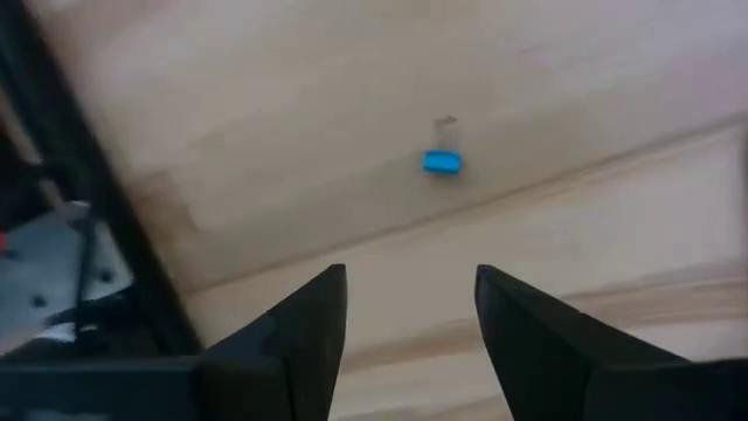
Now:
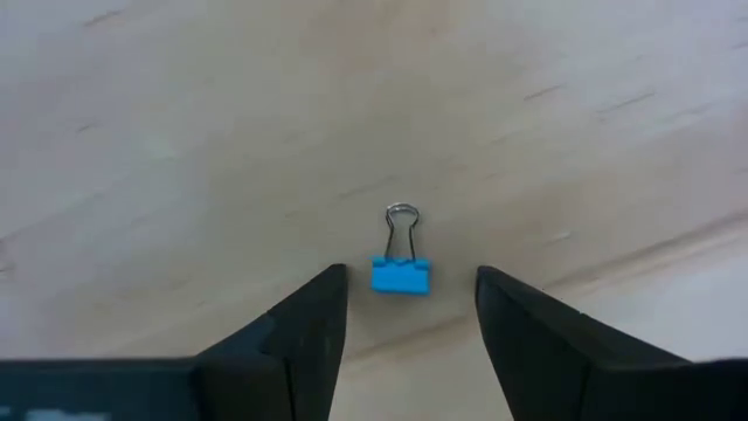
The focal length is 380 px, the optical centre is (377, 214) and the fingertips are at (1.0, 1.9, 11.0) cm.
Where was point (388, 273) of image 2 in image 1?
[434, 159]
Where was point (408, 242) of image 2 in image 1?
[452, 139]
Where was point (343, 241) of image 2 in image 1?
[405, 139]
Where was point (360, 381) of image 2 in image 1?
[410, 248]
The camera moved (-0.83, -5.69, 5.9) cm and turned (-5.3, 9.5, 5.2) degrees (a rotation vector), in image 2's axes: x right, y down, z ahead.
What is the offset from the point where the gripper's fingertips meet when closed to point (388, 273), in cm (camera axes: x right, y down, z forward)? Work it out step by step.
In image 1: (434, 159)
Lens distortion: small
With the camera's turn undone = (434, 159) rotated by (5.3, -9.5, -5.2) degrees = (364, 121)
Parallax in y = 121 - 273 = -152 px
Pixels from centre = 121 - 214 = -93 px
Depth = (focal length × move down - pixels from centre × move ahead) / parallax = (380 × (-5.69) - (-93) × 5.9) / (-152) = (-2162.2 - (-548.7)) / (-152) = -1613.5 / (-152) = 10.6 cm
Right of the camera = (x - centre x) × depth / focal length = (388 - 377) × 10.6 / 380 = 0.3 cm
Down from the camera = (y - centre y) × depth / focal length = (273 - 214) × 10.6 / 380 = 1.6 cm
From the fingertips = (right, down, depth) - fingertips = (0.3, 1.6, 10.6) - (1.0, 1.9, 11.0) = (-0.7, -0.3, -0.4) cm
Is that point where the fingertips would close? yes
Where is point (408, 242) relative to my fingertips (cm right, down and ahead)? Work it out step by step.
In image 1: (452, 139)
Lens distortion: small
With the camera's turn undone = (452, 139) rotated by (5.3, -9.5, -5.2) degrees = (380, 100)
Parallax in y = 100 - 242 = -142 px
Pixels from centre = 100 - 214 = -114 px
Depth = (focal length × move down - pixels from centre × move ahead) / parallax = (380 × (-5.69) - (-114) × 5.9) / (-142) = (-2162.2 - (-672.6)) / (-142) = -1489.6 / (-142) = 10.5 cm
Right of the camera = (x - centre x) × depth / focal length = (408 - 377) × 10.5 / 380 = 0.9 cm
Down from the camera = (y - centre y) × depth / focal length = (242 - 214) × 10.5 / 380 = 0.8 cm
From the fingertips = (right, down, depth) - fingertips = (0.9, 0.8, 10.5) - (1.0, 1.9, 11.0) = (-0.1, -1.1, -0.5) cm
Is that point where the fingertips would close? maybe
